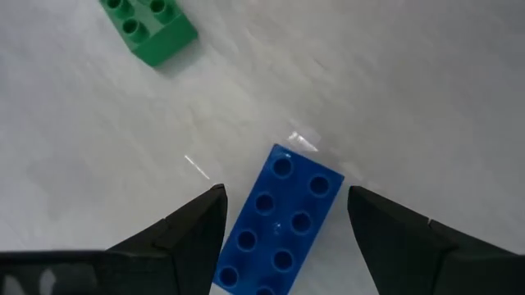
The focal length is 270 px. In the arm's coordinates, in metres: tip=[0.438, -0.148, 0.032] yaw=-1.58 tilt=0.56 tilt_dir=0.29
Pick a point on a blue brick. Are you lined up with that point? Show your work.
Blue brick: pixel (279, 221)
Going straight down, the gripper lands at: (289, 196)
Error right in the image ≈ -0.005 m
Error up in the image ≈ -0.010 m
Image right, in the arm's axes = (cos(yaw), sin(yaw)) = (cos(-1.58), sin(-1.58)) = (-0.009, -1.000)
Image up, in the arm's axes = (-sin(yaw), cos(yaw)) = (1.000, -0.009)
Move = error right × image right + error up × image up = -0.005 × (-0.009, -1.000) + (-0.010) × (1.000, -0.009) = (-0.010, 0.005) m
Target = tip + move = (0.438, -0.148) + (-0.010, 0.005) = (0.428, -0.143) m
Distance to move = √((-0.010)² + 0.005²) = 0.011 m
Lined up (within 0.02 m)? 0.011 < 0.02, so yes
